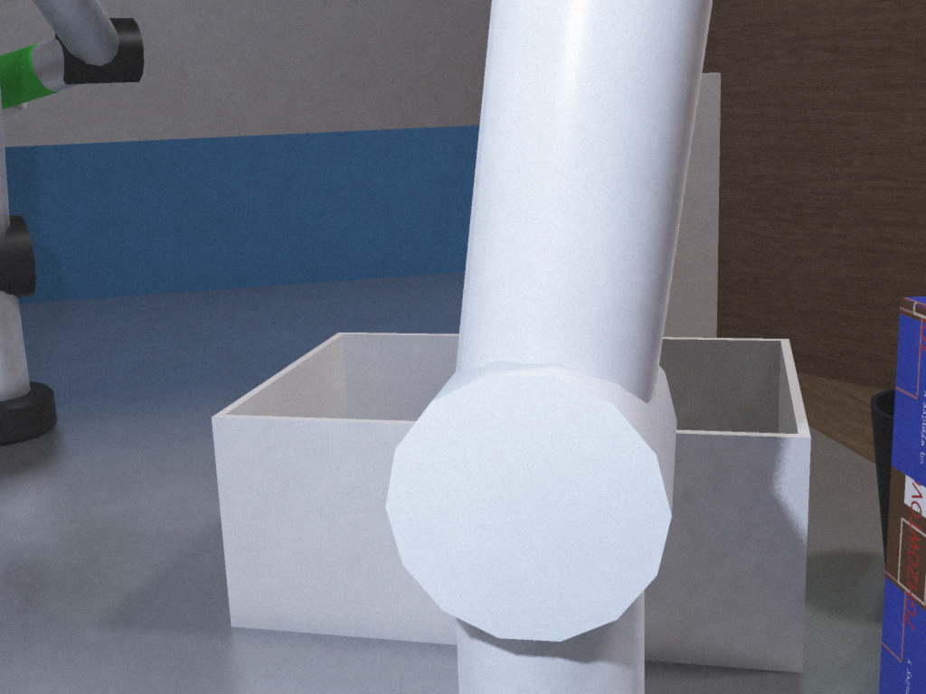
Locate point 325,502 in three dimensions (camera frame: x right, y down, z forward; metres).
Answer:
(-0.072, 0.081, 0.577)

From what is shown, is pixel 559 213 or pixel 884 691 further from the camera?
pixel 884 691

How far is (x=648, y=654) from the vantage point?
555 millimetres

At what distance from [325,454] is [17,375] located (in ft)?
1.64

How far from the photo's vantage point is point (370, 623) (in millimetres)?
588

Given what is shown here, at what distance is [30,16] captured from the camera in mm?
3409

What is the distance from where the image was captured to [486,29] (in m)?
4.53

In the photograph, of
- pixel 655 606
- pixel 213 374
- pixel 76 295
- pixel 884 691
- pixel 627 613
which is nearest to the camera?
pixel 627 613

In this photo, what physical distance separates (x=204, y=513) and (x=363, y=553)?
0.23m

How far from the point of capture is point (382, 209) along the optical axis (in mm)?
1667

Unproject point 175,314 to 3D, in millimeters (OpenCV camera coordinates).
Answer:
(-380, -43, 1469)

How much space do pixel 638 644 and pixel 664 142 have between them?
0.581 ft

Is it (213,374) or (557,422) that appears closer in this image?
(557,422)

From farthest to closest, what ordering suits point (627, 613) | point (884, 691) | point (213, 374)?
point (213, 374)
point (884, 691)
point (627, 613)

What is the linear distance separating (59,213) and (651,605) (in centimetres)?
126.4

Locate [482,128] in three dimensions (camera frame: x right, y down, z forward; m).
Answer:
(0.006, -0.070, 0.357)

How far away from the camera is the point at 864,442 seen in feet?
11.18

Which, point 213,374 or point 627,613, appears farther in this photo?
point 213,374

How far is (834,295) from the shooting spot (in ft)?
13.26

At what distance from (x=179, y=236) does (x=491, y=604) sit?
1.35m

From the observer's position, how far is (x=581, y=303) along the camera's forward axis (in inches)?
13.43

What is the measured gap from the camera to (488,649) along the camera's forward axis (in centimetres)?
38.0

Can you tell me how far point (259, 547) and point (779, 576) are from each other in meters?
0.27
